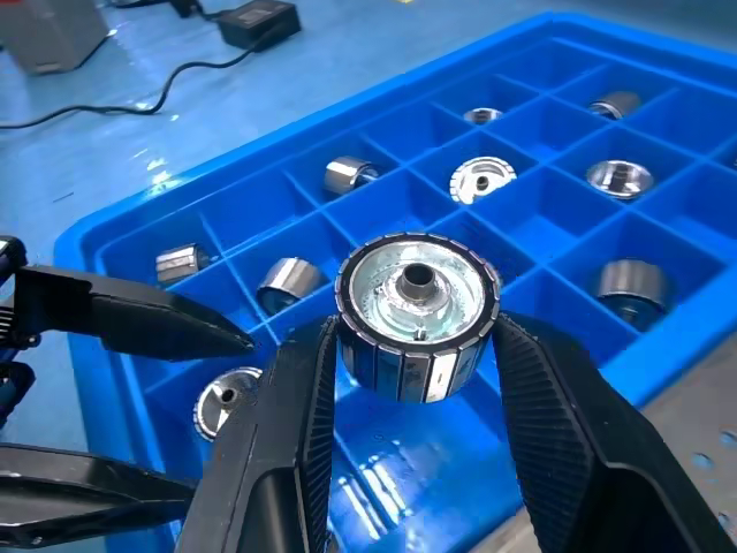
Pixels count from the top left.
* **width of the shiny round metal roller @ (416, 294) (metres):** 0.03
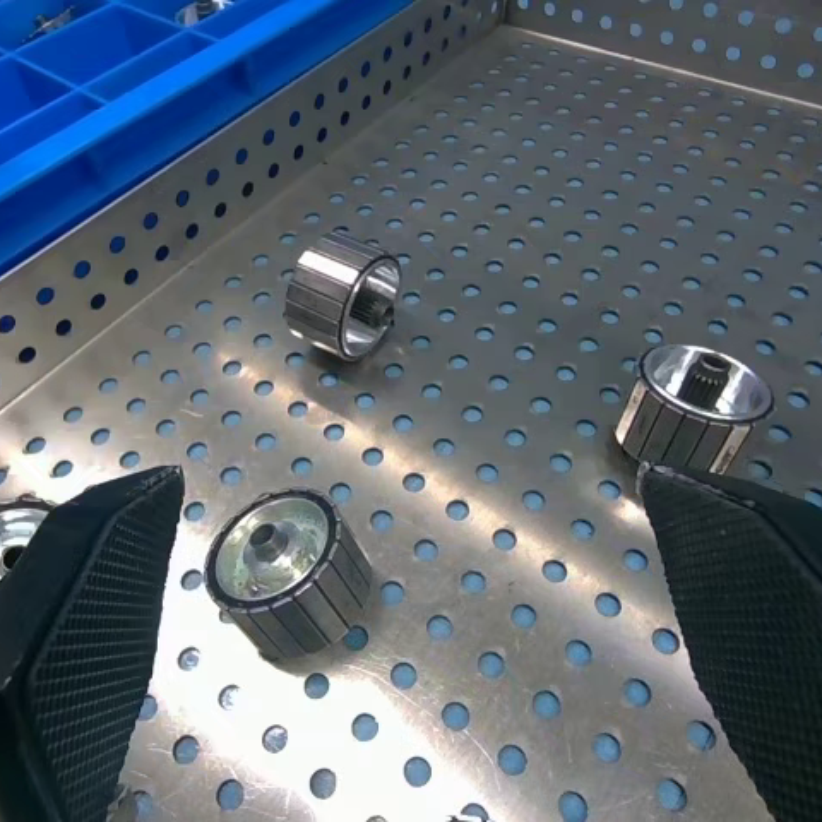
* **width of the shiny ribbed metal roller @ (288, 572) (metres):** 0.03
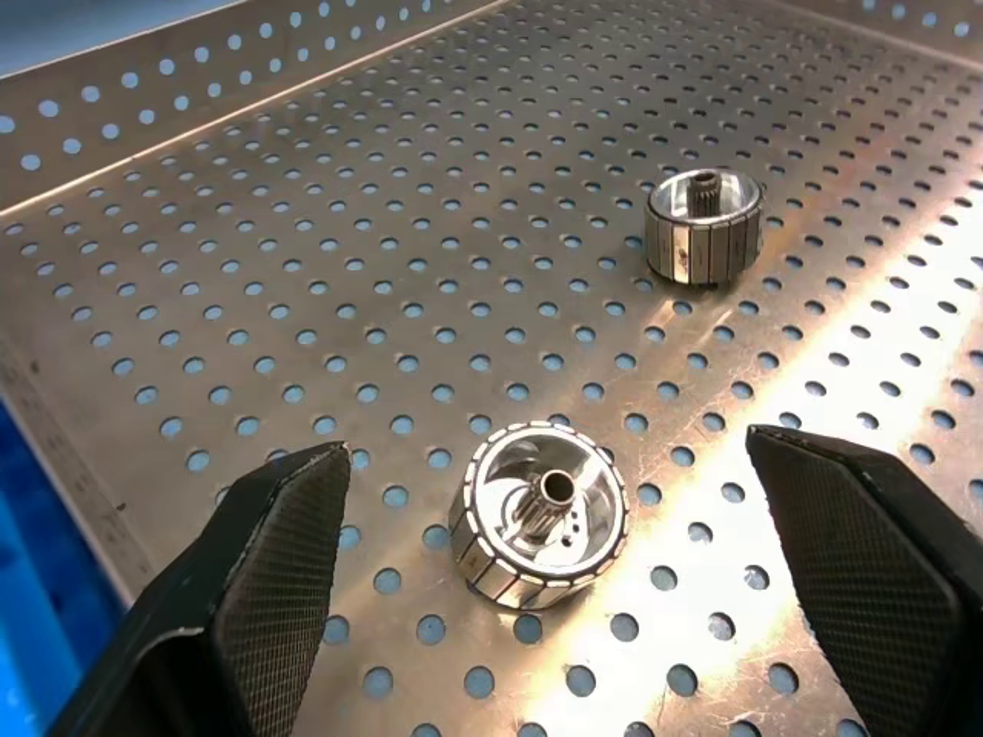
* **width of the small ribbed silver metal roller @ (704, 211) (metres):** 0.03
